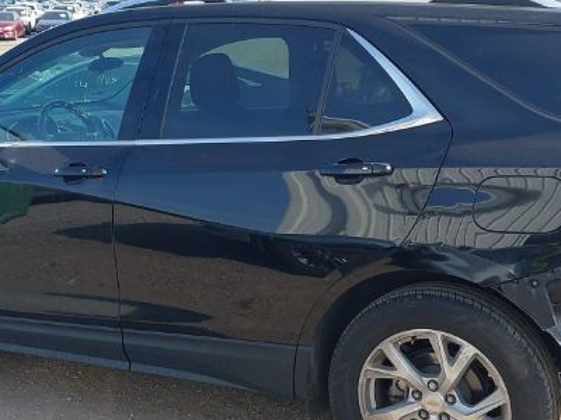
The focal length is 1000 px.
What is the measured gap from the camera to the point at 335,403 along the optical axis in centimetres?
394

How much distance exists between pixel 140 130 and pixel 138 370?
1045mm

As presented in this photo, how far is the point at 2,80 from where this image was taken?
15.3 feet

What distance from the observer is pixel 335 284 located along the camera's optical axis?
3.87 m

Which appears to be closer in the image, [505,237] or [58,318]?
[505,237]

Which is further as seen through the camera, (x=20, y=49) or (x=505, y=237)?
(x=20, y=49)

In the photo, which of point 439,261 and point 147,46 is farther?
point 147,46

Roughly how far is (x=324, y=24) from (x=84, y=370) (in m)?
2.28

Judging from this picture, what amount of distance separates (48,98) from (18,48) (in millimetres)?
268

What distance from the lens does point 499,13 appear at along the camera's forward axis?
12.7 feet

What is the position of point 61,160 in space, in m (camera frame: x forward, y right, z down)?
(4.35, -0.96, -0.22)

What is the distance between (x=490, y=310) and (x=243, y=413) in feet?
4.84

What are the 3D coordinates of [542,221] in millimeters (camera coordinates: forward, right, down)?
(3606, 933, 43)

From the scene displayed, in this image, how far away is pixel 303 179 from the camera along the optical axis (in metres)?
3.88

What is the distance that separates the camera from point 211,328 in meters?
4.13

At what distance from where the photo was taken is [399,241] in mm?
3734

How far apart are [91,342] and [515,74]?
212 centimetres

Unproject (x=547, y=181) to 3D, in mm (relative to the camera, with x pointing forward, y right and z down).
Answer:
(3596, 950, -102)

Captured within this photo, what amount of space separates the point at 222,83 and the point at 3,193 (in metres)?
1.12

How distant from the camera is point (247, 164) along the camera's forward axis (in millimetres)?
3992

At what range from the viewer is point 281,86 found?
408 cm
